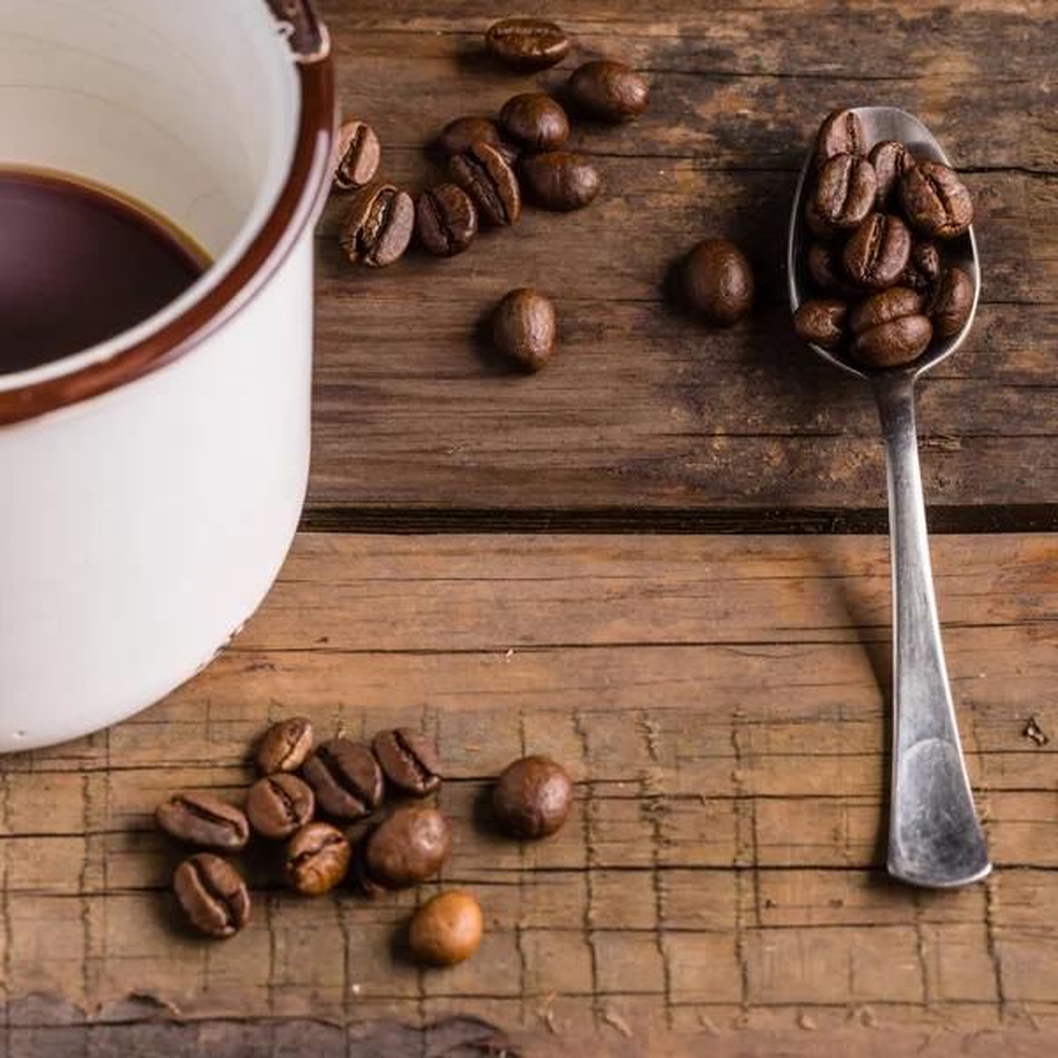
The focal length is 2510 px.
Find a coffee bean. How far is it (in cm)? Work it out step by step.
Pixel: (203, 822)
Endpoints: (157, 808), (249, 834)
Apparent span = √((249 - 157)² + (834 - 808)²) = 96 px
True span ≈ 1.2 cm
Depth = focal length · true span / apparent span = 2510 · 1.2 / 96 = 31.4 cm
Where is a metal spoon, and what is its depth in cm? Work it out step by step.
Pixel: (919, 651)
Endpoints: (871, 106), (940, 884)
Apparent span = √((940 - 871)² + (884 - 106)²) = 781 px
True span ≈ 10.2 cm
Depth = focal length · true span / apparent span = 2510 · 10.2 / 781 = 32.8 cm
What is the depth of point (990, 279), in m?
0.366
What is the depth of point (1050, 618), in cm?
34.2
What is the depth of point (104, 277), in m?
0.306
